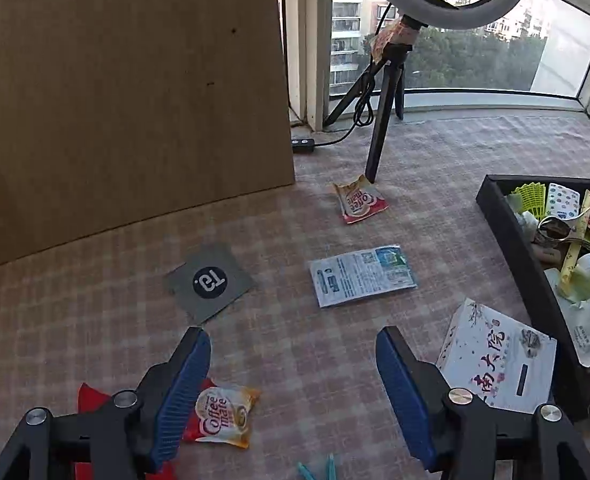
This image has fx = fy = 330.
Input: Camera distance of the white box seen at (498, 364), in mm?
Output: 237 millimeters
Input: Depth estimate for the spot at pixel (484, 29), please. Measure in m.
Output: 0.471 meters
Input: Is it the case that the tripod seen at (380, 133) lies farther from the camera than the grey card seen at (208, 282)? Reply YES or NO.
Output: YES
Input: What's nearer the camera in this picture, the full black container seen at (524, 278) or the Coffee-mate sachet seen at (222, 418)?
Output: The Coffee-mate sachet
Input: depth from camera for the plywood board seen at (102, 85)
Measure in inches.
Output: 10.9 inches
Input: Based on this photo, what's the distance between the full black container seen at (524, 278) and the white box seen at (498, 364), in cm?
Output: 14.0 centimeters
